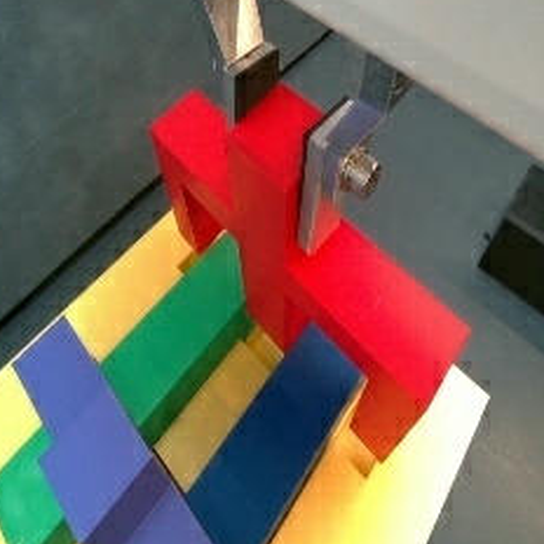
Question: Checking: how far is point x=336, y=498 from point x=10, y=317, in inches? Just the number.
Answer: 11.2

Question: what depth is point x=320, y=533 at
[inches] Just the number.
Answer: 7.4

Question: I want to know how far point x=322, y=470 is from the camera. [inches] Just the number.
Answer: 7.9

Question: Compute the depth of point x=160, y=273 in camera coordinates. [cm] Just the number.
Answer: 25.5

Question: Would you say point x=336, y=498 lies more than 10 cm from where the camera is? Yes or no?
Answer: Yes.

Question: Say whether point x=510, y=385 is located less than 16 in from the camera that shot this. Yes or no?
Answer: Yes.

